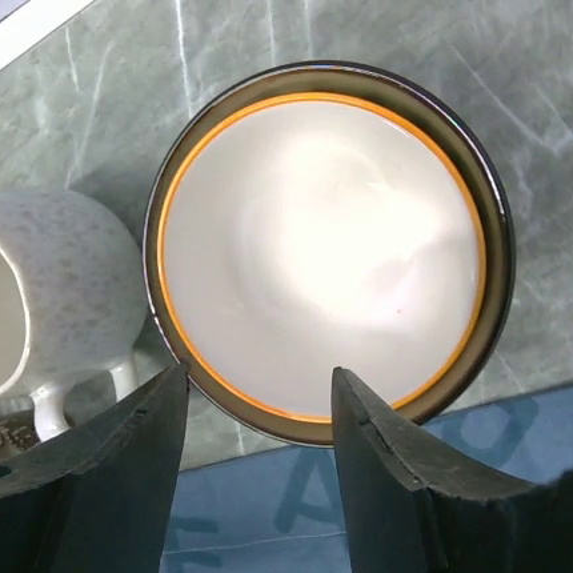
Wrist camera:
Question: Toward the blue placemat at <255, 563> in the image: is the wider brown-rimmed ceramic bowl at <245, 159> moved up or down?
Answer: Down

Question: The wider brown-rimmed ceramic bowl at <245, 159> is where the blue placemat at <255, 563> needs to go. Does it have to move closer to the camera or farther from the camera?
Answer: Closer

